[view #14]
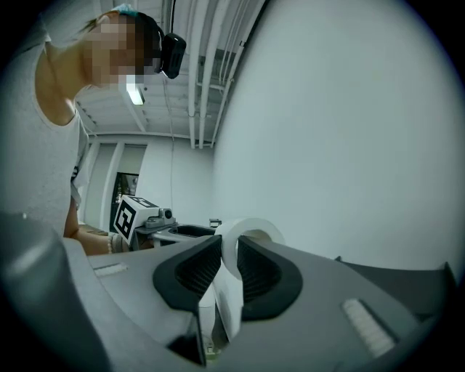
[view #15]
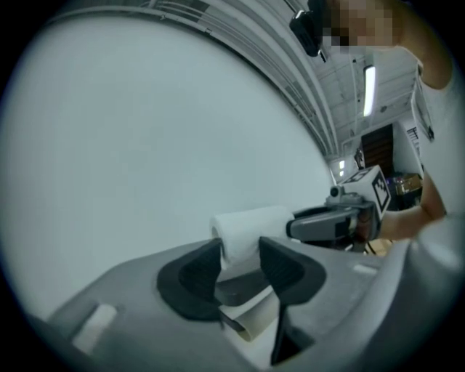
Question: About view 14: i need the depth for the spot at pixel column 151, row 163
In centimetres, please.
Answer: ~200 cm.

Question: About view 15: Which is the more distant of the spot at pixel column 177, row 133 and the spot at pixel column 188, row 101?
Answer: The spot at pixel column 188, row 101.

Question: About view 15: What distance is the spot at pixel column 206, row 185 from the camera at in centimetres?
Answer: ~20 cm.

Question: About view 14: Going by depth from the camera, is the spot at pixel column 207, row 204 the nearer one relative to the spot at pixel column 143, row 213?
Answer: No.

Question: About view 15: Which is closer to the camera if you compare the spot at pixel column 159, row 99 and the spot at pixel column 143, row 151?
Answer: The spot at pixel column 143, row 151.

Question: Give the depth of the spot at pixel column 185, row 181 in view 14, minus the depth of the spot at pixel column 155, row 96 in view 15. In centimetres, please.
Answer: 191 cm.

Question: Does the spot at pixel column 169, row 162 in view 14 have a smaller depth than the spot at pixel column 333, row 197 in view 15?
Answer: No.

